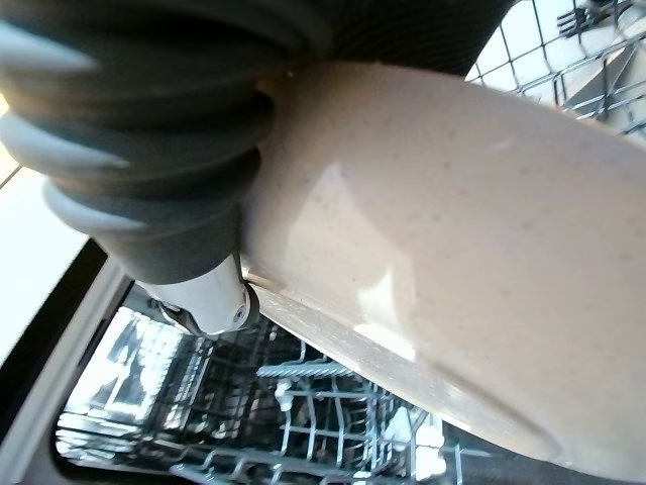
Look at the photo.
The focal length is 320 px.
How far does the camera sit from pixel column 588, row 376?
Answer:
Roughly 0.060 metres.
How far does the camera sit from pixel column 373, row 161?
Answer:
Roughly 0.062 metres.
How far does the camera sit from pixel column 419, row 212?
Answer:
Roughly 0.062 metres.
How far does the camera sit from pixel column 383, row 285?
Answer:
Roughly 0.071 metres.
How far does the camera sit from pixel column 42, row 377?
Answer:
Roughly 0.153 metres.
